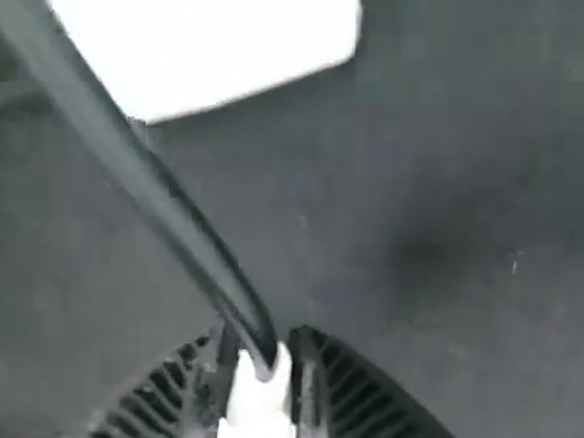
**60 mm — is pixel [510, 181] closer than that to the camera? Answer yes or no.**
no

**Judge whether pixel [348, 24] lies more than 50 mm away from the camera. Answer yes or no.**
yes

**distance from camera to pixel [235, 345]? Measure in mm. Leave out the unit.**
126

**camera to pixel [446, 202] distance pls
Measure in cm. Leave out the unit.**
15.4

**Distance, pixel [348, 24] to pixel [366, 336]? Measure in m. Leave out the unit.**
0.088

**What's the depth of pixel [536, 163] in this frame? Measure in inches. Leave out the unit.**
5.7

